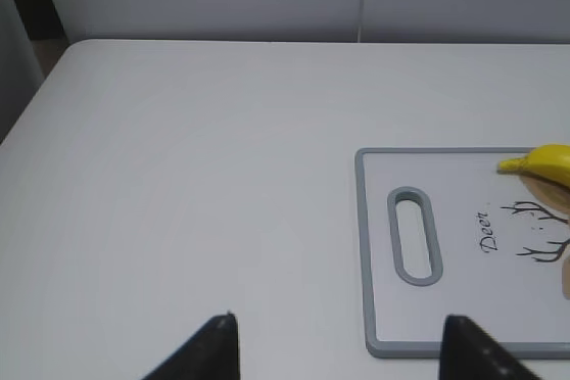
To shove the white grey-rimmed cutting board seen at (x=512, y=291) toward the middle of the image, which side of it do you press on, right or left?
right

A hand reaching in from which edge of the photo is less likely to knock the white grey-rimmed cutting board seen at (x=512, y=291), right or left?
left

